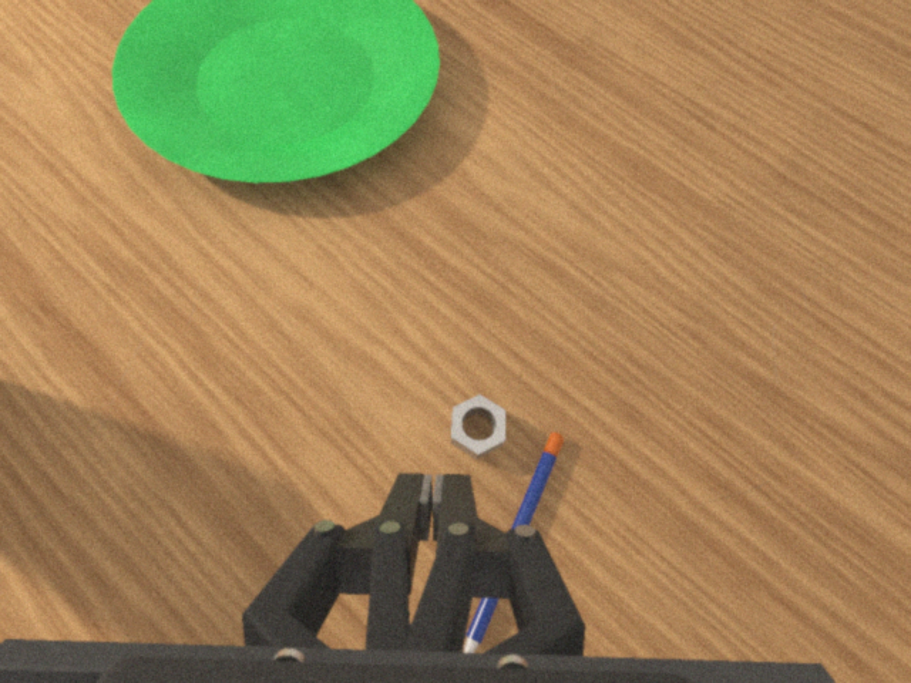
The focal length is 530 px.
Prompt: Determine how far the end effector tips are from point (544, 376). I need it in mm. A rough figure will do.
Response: 141 millimeters

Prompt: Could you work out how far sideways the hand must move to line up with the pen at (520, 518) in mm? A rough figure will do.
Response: right by 34 millimeters

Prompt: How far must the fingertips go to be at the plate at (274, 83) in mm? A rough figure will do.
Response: 314 millimeters

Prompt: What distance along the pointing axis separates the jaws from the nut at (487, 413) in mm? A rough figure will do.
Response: 110 millimeters

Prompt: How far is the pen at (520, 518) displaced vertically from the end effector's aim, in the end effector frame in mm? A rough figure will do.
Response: down by 58 millimeters

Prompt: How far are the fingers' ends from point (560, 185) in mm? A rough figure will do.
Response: 240 millimeters

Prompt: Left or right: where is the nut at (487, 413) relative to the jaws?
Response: right

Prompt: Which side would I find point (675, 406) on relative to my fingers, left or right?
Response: right

